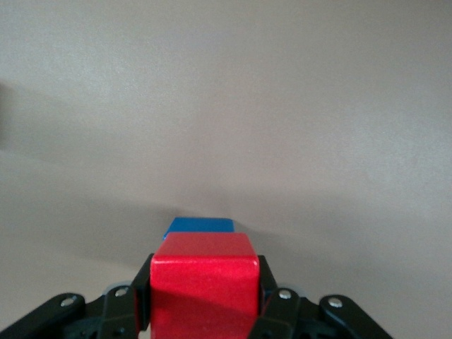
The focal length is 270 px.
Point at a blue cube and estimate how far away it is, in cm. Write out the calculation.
Location: (198, 224)
Edges: (168, 228), (233, 221)
Size in pixels = sqrt((233 - 168)^2 + (228 - 221)^2) = 65 px
Physical size: about 5.2 cm
Distance from the camera = focal length * physical size / size in pixels = 270 * 5.2 / 65 = 21.6 cm
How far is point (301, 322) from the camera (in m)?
0.103
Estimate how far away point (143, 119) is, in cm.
22.1
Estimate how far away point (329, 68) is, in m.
0.222
